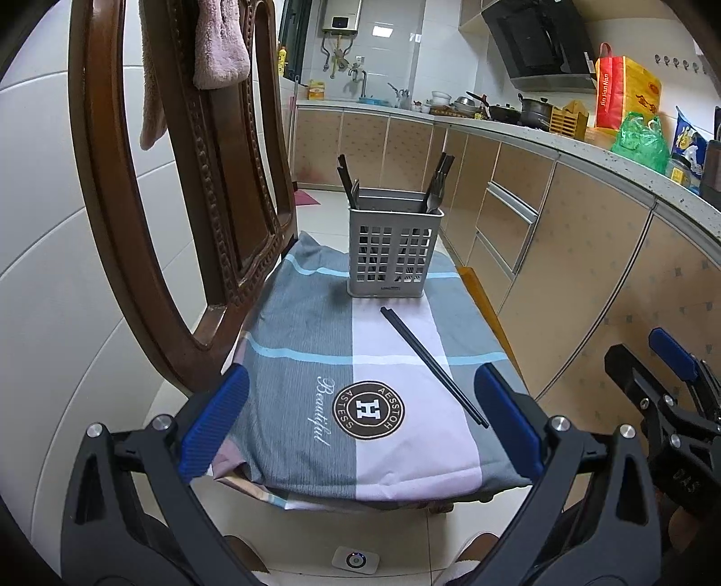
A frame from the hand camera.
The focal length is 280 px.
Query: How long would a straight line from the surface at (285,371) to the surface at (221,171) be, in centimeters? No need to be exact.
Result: about 25 cm
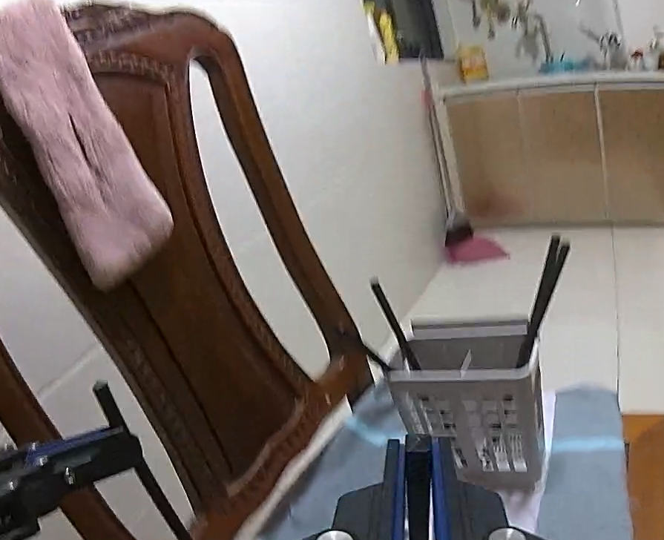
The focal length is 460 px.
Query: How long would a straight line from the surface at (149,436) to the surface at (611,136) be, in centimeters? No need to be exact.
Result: about 216 cm
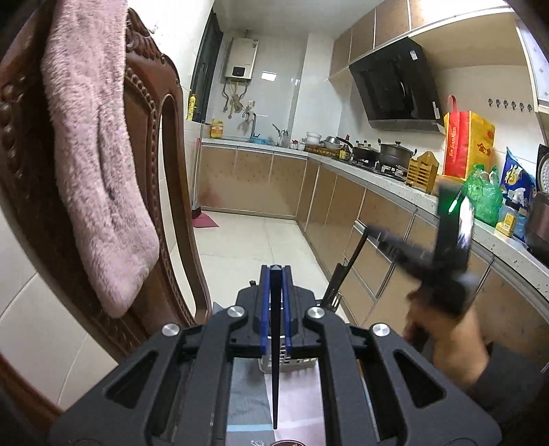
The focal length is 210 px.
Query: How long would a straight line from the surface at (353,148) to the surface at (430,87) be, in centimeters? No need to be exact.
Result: about 84 cm
